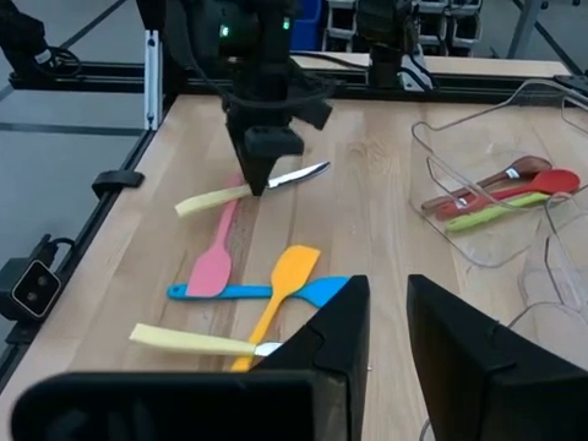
- gripper line-up move for the cream-handled knife @ x=164, y=338: 17.3 centimetres left, then 16.2 centimetres down
- gripper advance needed to reach the cream-handled knife @ x=164, y=338: 19.7 centimetres
